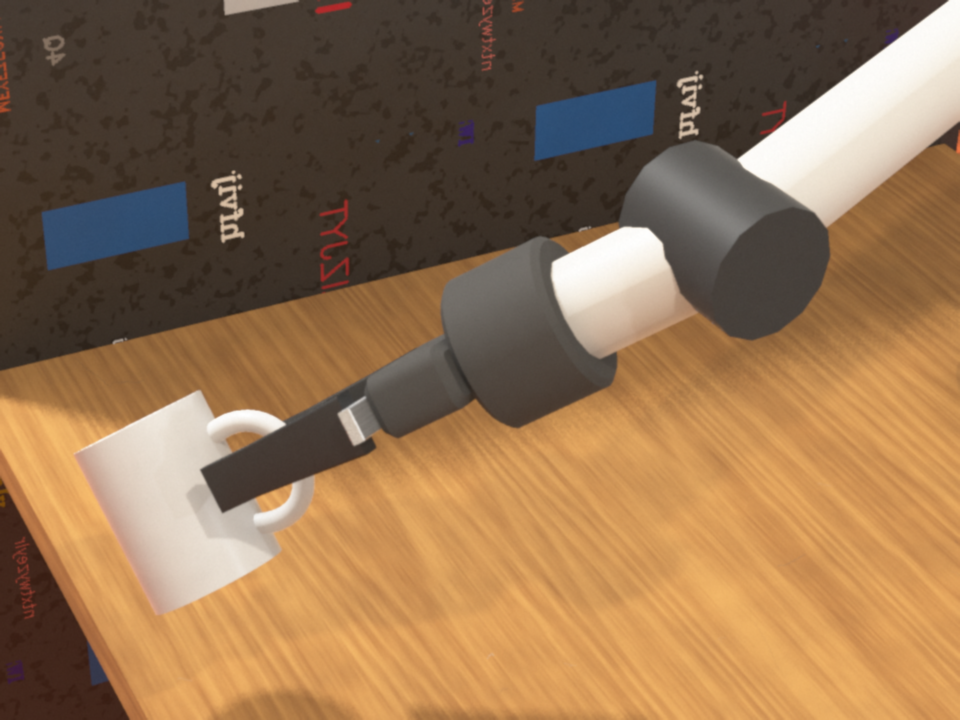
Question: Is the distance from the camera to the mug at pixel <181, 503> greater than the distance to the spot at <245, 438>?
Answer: No

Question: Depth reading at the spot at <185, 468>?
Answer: 1.002 m

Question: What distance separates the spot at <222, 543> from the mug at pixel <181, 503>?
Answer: 0.026 m

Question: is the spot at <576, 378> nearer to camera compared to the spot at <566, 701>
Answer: Yes

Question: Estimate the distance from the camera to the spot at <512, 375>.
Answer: 0.935 m

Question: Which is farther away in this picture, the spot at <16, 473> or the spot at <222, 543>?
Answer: The spot at <16, 473>

